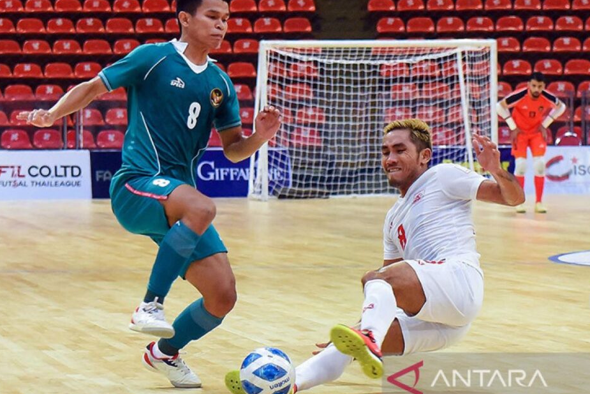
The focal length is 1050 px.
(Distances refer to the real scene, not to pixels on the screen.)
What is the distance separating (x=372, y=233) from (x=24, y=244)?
3.92 meters

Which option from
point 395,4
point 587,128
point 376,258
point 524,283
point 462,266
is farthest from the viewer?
point 395,4

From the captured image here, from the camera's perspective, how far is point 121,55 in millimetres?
21430

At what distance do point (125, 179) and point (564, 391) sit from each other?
83.1 inches

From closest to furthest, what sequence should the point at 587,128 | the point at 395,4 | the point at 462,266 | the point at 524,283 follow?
the point at 462,266
the point at 524,283
the point at 587,128
the point at 395,4

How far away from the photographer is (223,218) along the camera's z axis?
46.2 feet

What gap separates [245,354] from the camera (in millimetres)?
5482

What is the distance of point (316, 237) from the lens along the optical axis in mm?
11834

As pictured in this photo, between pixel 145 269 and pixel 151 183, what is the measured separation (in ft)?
15.7

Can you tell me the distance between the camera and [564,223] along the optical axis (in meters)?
13.4

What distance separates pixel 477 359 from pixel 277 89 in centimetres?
1334

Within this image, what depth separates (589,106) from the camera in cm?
1937

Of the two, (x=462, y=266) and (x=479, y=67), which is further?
(x=479, y=67)

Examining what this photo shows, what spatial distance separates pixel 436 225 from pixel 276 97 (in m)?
13.7

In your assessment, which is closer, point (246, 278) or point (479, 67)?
point (246, 278)

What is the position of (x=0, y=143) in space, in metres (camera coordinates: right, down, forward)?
(-4.93, -0.90, 17.63)

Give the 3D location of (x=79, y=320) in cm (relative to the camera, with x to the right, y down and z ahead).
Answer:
(-135, 77, 659)

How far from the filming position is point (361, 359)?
3762 millimetres

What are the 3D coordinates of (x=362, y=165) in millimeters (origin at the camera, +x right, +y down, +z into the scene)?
(1192, -551, 18607)

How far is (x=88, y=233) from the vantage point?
1239 cm

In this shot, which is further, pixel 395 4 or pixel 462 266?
pixel 395 4

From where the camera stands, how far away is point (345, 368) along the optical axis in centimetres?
493

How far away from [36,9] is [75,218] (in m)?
9.19
